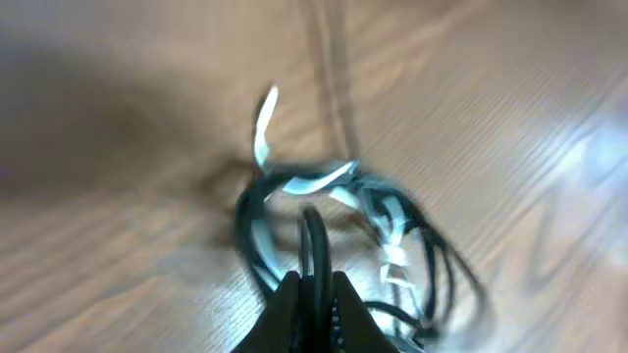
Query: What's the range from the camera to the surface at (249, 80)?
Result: The distance from the camera to the surface at (249, 80) is 23.0 cm.
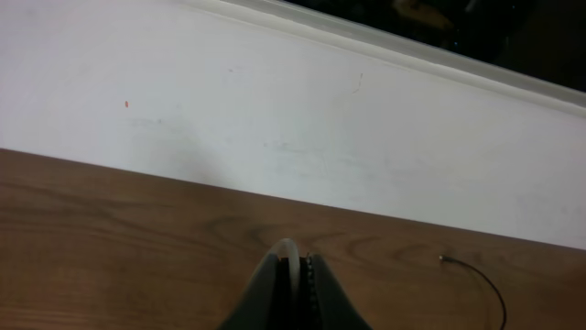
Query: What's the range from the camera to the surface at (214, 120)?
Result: The distance from the camera to the surface at (214, 120) is 52.2 cm.
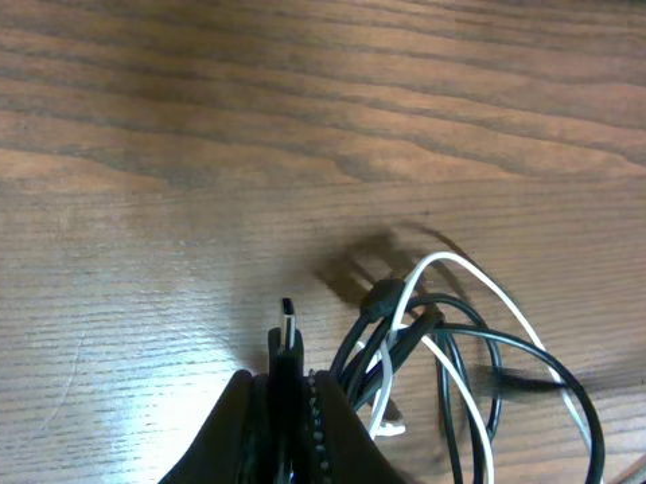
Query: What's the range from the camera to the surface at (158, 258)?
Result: The distance from the camera to the surface at (158, 258) is 18.9 cm.
